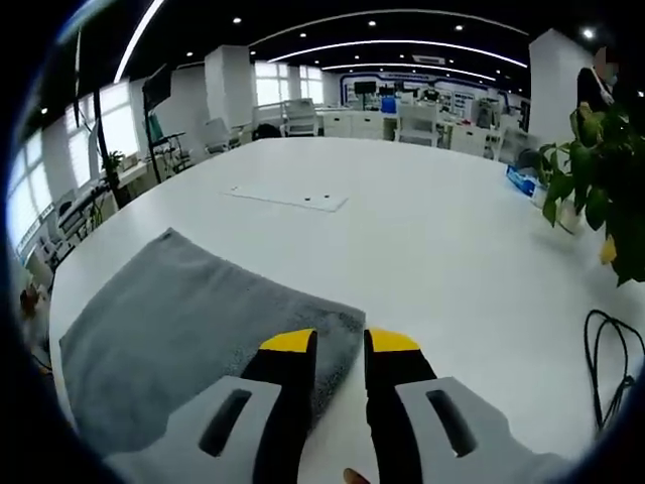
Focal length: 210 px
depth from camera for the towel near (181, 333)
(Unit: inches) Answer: 6.0 inches
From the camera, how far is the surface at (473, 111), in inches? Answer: 87.3 inches
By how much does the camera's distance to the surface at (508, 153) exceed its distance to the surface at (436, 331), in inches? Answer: 59.0 inches
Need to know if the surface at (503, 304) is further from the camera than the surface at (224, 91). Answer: no
